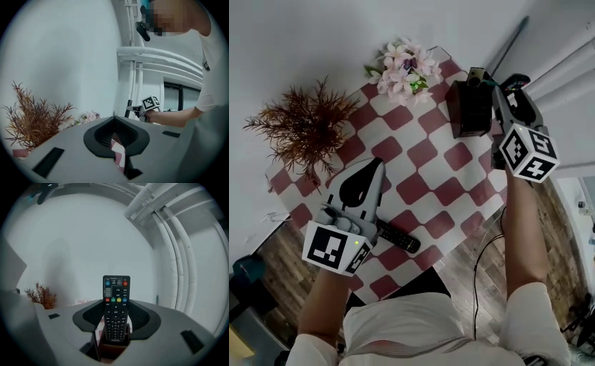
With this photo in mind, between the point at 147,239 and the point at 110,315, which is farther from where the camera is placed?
the point at 147,239

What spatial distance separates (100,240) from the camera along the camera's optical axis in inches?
16.51

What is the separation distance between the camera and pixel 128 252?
21.11 inches

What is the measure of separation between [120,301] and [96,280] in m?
0.332

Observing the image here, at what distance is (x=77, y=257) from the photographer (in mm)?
341

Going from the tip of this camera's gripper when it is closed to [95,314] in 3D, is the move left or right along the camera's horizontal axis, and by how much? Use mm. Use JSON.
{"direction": "left", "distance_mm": 22}

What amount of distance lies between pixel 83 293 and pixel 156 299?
3.356 feet

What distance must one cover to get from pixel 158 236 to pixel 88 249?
1069 millimetres

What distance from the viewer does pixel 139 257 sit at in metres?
0.603

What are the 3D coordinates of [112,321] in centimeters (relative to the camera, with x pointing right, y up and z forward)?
(-0.5, -9.9, 9.1)

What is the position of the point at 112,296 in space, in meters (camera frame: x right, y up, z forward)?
(-0.006, -0.040, 0.095)

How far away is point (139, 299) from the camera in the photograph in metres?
0.561

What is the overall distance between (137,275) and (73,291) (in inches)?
23.61

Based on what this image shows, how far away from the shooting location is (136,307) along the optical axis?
0.230ft

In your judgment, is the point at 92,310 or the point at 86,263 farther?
the point at 86,263

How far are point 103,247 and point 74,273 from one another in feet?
1.018

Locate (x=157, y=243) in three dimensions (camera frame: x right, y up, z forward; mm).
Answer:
(708, 509, 693)

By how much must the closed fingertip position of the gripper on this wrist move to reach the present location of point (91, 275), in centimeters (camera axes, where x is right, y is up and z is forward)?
(-17.1, 4.4, 26.9)

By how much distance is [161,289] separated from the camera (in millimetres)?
675

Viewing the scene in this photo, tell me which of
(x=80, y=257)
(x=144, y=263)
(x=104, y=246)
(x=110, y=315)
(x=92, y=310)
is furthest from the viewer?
(x=144, y=263)

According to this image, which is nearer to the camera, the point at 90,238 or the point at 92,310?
the point at 92,310

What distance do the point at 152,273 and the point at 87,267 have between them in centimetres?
79.9

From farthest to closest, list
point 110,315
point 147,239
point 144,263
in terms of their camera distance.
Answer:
point 147,239 > point 144,263 > point 110,315

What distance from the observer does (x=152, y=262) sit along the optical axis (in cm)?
71.6

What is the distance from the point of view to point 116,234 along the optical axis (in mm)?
496

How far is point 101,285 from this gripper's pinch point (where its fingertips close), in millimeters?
315

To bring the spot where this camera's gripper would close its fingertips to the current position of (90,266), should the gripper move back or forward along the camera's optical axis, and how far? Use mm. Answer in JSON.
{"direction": "forward", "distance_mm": 272}
